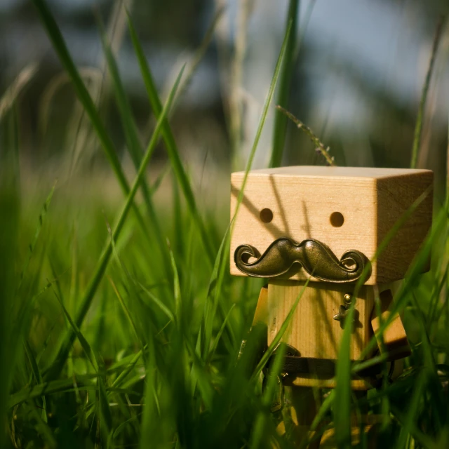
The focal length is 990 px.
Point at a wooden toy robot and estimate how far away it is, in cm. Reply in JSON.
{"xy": [330, 259], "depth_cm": 39.3}
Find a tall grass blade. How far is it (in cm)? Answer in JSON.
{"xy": [132, 144], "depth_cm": 43.3}
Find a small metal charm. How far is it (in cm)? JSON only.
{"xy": [346, 310], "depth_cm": 40.0}
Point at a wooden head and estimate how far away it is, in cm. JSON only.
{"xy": [333, 215], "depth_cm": 40.0}
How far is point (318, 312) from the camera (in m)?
0.406
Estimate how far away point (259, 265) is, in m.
0.407
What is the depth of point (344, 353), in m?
0.326
